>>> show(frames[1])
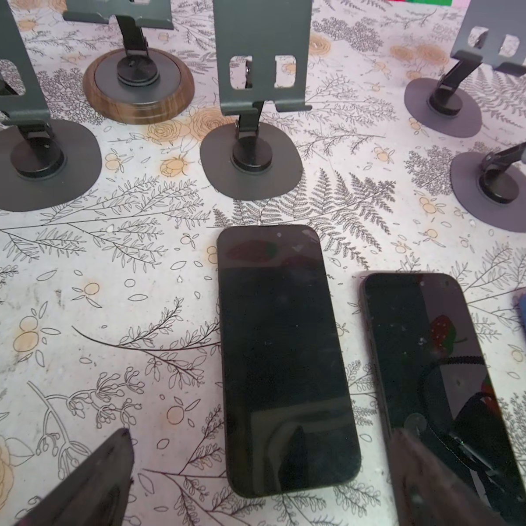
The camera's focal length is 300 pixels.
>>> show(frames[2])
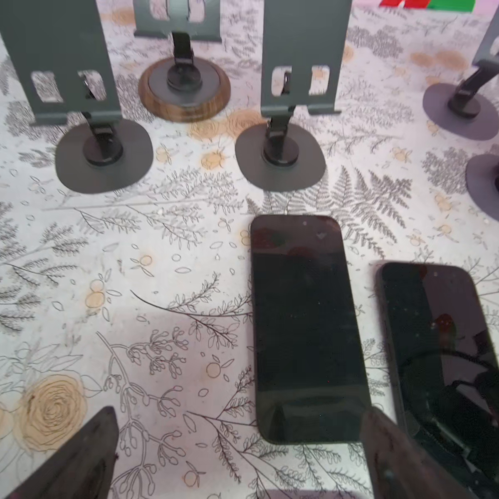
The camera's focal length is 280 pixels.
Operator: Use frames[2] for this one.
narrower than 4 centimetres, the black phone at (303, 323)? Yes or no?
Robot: No.
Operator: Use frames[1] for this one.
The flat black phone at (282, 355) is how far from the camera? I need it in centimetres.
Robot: 17.3 centimetres.
